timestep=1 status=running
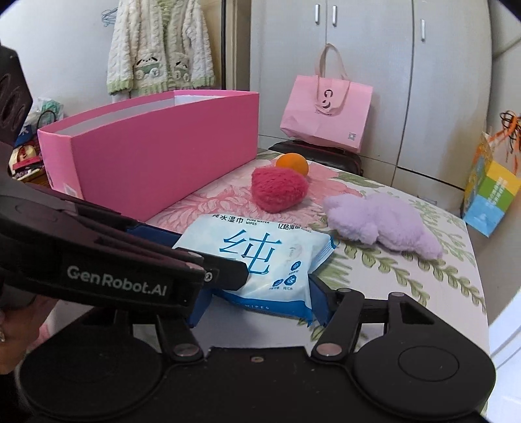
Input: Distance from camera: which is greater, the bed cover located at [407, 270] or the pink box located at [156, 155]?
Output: pink box
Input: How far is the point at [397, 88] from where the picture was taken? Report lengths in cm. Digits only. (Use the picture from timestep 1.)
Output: 69.7
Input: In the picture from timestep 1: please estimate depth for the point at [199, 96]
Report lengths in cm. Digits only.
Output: 39.0
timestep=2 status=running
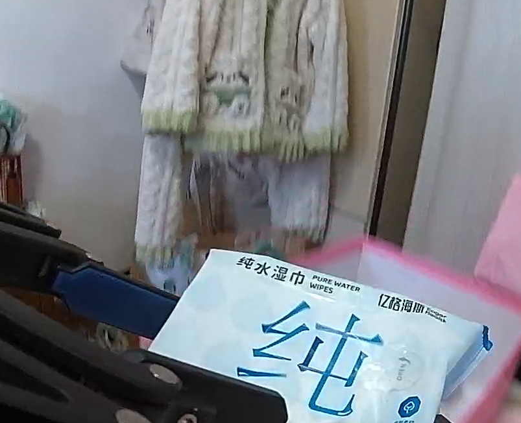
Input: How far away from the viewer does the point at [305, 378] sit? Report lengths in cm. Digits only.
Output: 13.7
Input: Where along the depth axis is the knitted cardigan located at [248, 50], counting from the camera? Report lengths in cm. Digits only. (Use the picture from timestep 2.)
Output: 112.0
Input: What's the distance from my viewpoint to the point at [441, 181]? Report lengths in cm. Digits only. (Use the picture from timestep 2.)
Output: 111.3
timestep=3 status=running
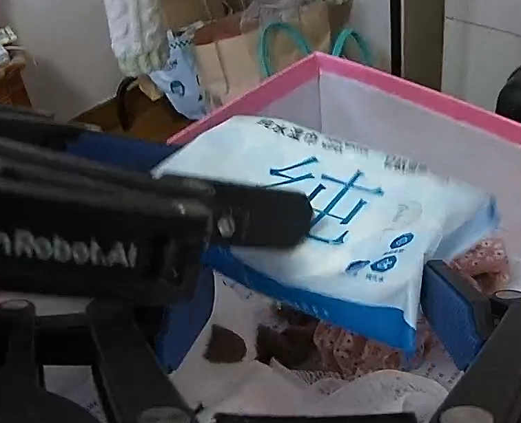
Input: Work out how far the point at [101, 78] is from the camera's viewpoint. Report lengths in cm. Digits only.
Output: 156.3
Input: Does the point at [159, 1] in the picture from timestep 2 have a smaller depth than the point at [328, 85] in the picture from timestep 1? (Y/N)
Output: N
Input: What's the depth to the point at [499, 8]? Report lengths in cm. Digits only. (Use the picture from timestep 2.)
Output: 95.2
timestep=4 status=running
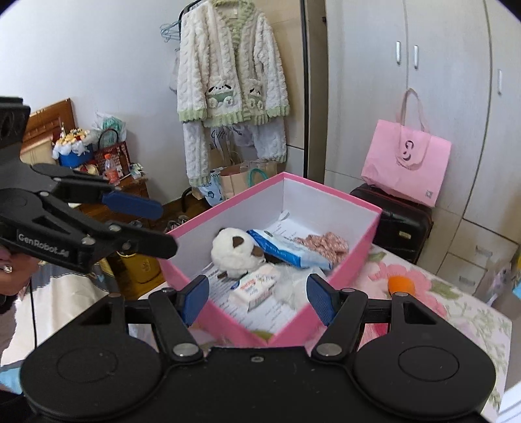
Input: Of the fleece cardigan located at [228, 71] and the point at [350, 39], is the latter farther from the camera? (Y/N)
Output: N
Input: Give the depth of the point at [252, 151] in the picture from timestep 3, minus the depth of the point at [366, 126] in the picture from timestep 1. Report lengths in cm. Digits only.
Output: -67.1
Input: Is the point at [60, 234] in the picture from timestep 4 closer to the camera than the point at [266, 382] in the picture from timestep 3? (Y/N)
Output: Y
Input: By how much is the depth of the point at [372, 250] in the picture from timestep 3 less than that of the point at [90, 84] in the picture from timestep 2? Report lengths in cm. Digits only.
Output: 138.2
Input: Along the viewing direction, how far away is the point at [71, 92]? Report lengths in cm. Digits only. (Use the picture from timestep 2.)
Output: 148.9
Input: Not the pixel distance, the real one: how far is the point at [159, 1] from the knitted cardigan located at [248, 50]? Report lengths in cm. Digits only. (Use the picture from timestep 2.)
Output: 52.7
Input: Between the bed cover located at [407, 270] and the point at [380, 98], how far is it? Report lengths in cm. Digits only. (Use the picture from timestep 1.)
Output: 84.5
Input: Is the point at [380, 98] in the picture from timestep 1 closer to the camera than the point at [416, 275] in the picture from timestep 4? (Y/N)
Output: N
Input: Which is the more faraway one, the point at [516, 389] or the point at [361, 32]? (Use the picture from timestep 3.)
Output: point at [361, 32]
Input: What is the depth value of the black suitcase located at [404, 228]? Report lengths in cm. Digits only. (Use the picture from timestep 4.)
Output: 75.5
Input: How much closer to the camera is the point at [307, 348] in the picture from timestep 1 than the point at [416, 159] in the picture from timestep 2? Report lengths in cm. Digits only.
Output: 117.2
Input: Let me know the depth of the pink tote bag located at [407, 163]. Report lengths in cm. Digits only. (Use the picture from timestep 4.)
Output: 73.8
